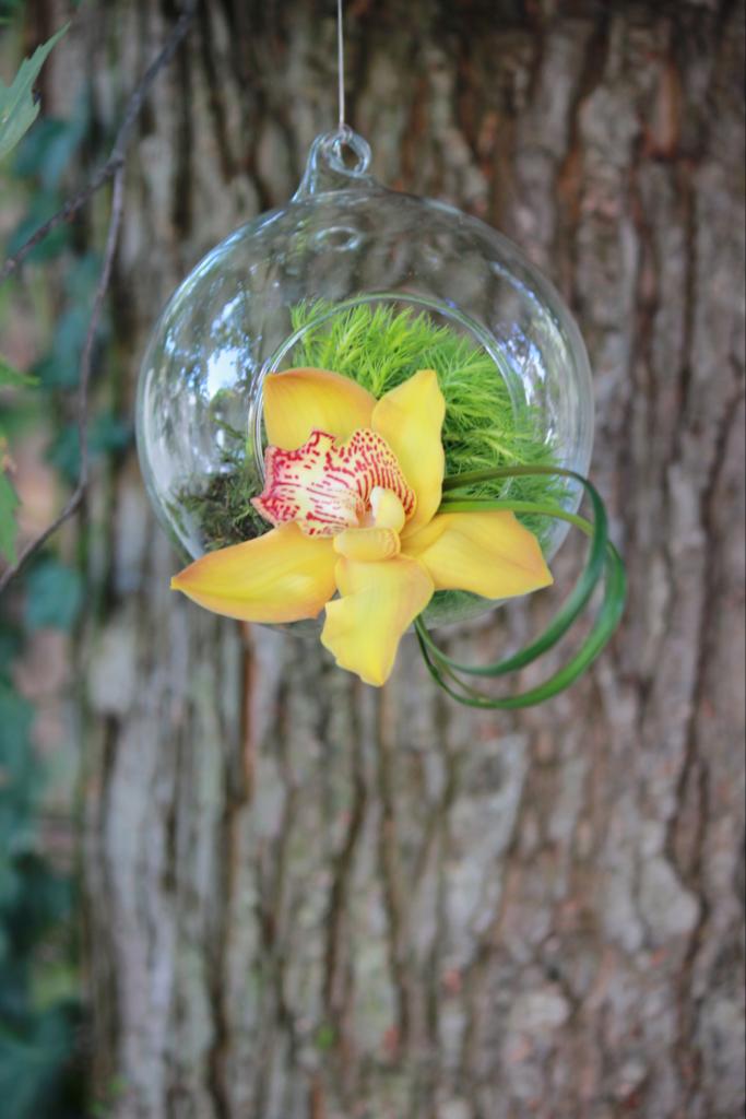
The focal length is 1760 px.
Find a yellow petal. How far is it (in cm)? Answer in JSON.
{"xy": [264, 577], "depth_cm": 39.5}
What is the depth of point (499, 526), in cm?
39.6
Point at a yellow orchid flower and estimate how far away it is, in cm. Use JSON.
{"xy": [359, 520], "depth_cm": 39.5}
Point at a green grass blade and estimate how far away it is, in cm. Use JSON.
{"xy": [560, 621], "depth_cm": 38.2}
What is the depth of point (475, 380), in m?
0.424
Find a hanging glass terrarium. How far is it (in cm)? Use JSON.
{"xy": [370, 336], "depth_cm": 42.4}
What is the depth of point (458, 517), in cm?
39.6
